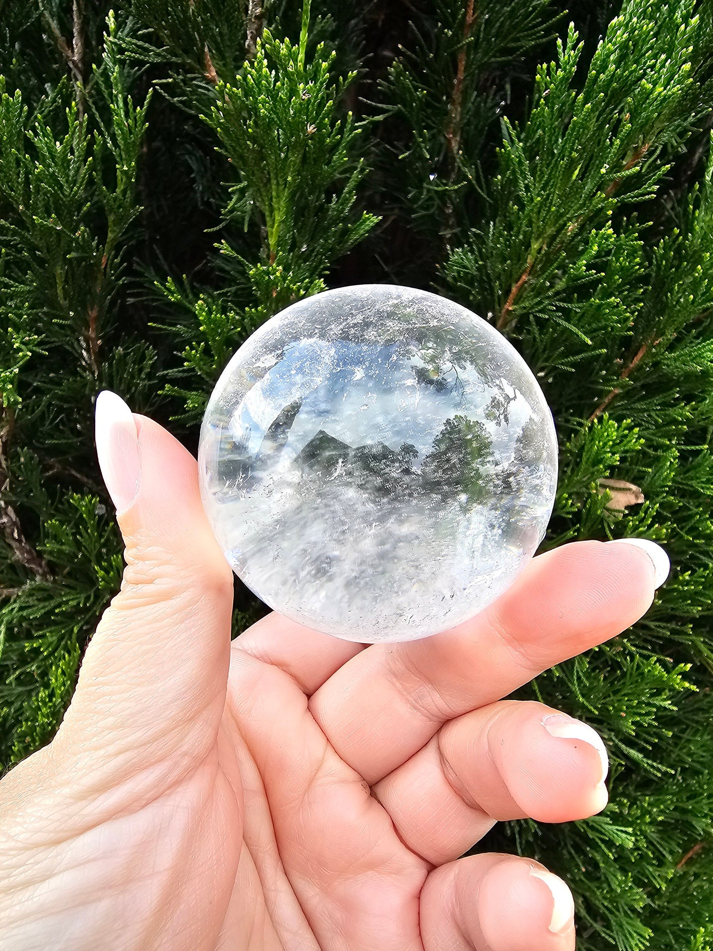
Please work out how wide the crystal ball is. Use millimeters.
60 mm
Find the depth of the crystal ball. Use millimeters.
162 mm
